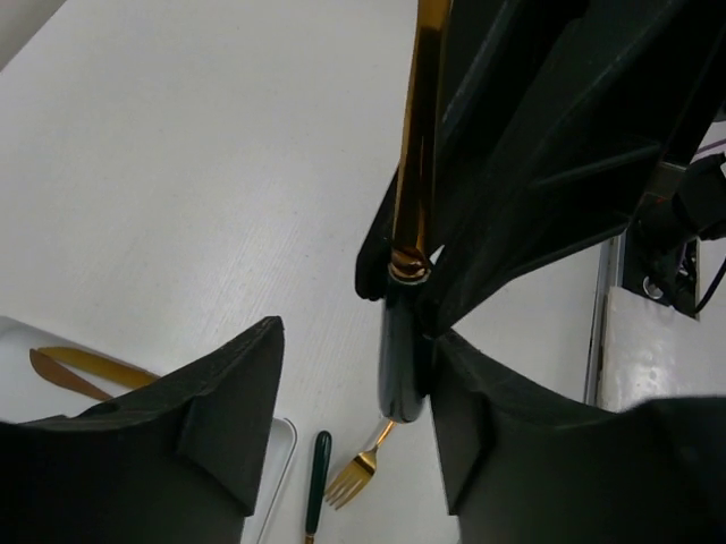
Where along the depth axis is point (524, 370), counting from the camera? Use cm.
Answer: ~48.2 centimetres
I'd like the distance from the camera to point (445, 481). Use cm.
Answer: ~11.3 centimetres
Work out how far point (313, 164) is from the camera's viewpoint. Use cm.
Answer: ~50.1 centimetres
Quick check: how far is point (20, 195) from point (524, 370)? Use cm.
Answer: ~53.1 centimetres
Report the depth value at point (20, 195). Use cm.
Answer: ~41.0 centimetres
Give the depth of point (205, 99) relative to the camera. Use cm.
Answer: ~49.4 centimetres
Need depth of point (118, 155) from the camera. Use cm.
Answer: ~44.7 centimetres
